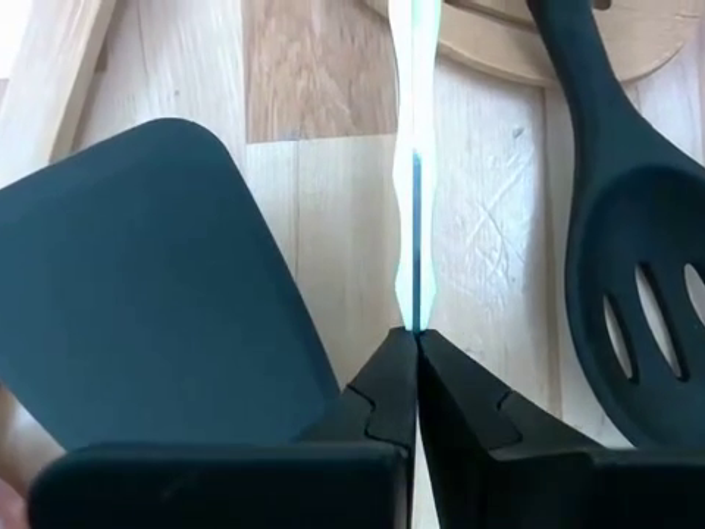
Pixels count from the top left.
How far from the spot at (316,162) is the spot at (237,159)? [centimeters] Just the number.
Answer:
2.4
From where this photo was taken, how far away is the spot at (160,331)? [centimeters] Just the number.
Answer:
11.5
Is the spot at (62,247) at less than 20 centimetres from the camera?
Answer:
yes
